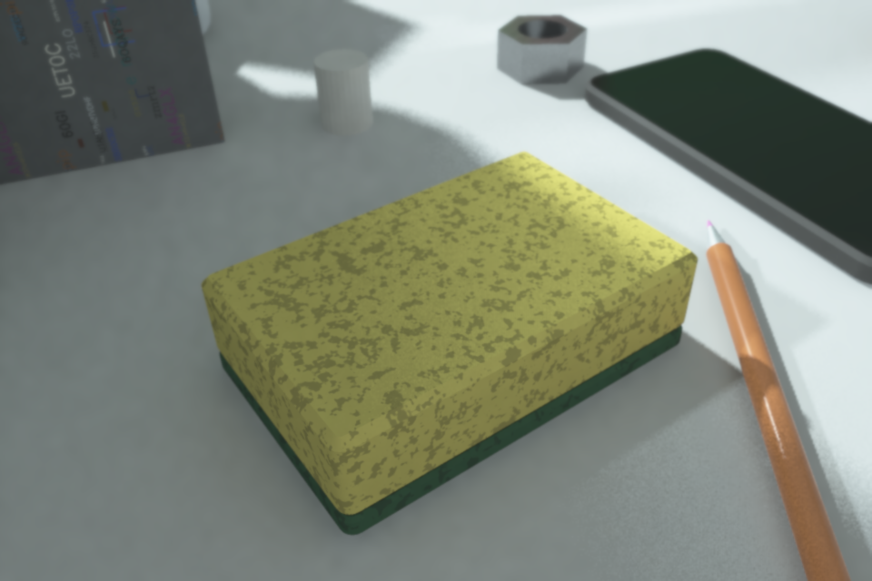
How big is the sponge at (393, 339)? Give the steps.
Real span ≈ 10.3 cm
Edges: (260, 419), (617, 206)
Span in the image = √((617 - 260)² + (419 - 206)²) = 416 px
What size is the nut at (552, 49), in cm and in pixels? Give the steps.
Real span ≈ 3.6 cm
Edges: (497, 49), (585, 49)
Span in the image = 585 - 497 = 88 px
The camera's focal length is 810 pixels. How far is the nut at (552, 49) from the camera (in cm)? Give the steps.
Depth = focal length × real span / span in the image = 810 × 3.6 / 88 = 33.1 cm
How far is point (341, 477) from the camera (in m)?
0.154
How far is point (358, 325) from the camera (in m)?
0.174
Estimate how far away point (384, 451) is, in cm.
15.7
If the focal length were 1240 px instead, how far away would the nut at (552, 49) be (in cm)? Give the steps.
Depth = focal length × real span / span in the image = 1240 × 3.6 / 88 = 50.7 cm
